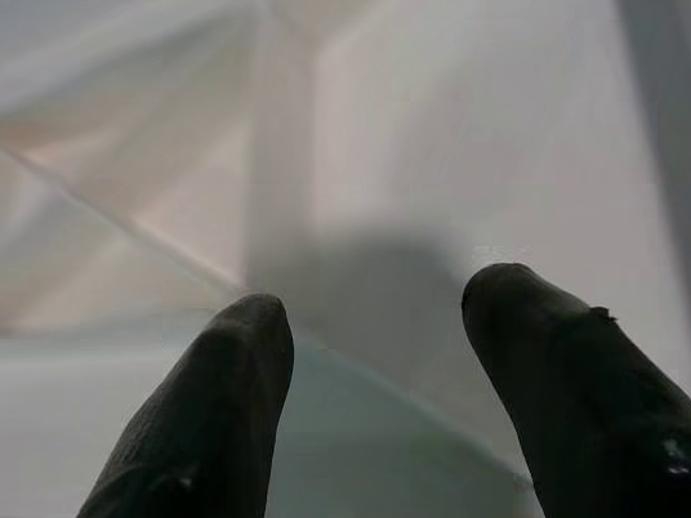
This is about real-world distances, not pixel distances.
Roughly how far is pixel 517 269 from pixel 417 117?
74 mm

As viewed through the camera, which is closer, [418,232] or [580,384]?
[580,384]

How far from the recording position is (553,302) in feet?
0.26

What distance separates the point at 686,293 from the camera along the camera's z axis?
10.9 centimetres

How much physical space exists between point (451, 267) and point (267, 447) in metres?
0.07

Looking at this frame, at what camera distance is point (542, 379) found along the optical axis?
73 millimetres

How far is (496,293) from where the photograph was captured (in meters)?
0.09

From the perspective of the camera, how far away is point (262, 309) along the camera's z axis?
3.56 inches

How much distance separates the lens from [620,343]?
0.228 ft

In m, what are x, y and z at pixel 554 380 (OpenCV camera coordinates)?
(0.028, 0.016, 0.070)

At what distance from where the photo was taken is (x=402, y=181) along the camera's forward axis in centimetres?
14.9

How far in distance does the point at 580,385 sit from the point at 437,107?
0.347 feet

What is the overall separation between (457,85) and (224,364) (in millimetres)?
114

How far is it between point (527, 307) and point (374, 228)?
0.07m

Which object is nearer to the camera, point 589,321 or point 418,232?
point 589,321

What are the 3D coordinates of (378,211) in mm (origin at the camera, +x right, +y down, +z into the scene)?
(9, -13, 148)

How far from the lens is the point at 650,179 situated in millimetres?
119

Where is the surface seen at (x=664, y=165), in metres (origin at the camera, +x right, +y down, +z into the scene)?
(0.072, -0.021, 0.118)

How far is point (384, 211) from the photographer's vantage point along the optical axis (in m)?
0.15

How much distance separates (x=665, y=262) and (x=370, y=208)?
73 millimetres
